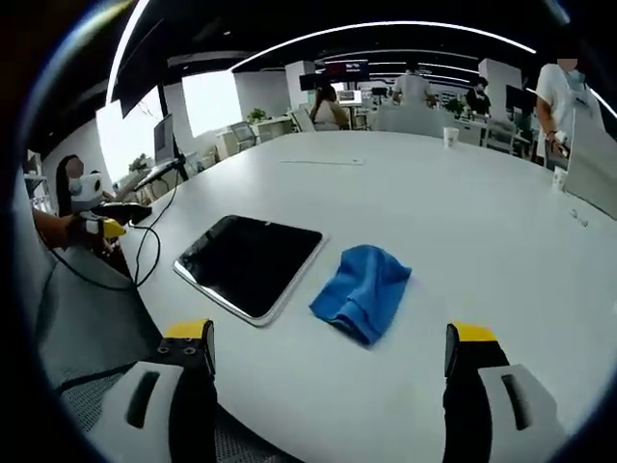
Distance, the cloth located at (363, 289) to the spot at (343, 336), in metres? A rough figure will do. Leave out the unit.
0.05
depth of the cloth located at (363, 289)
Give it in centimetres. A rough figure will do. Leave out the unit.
19
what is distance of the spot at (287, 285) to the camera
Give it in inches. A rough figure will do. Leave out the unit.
9
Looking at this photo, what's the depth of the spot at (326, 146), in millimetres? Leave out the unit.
749
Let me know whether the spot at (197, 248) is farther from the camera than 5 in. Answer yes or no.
Yes
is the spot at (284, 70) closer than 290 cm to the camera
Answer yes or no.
No
